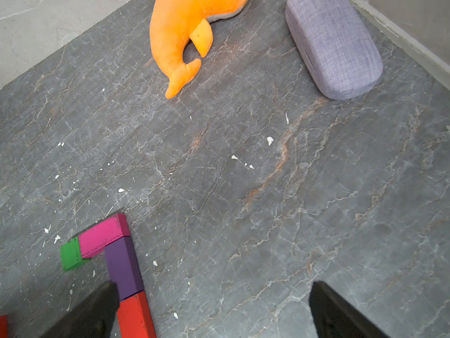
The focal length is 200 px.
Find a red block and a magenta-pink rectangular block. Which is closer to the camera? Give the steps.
Red block: pixel (134, 315), depth ≈ 21.0 cm
Magenta-pink rectangular block: pixel (111, 229), depth ≈ 24.2 cm
Comparison: 21.0 < 24.2
Closer: red block
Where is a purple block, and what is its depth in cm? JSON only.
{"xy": [122, 266], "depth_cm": 22.6}
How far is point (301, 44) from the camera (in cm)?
24.2
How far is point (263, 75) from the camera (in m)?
0.265
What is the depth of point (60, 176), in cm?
30.1
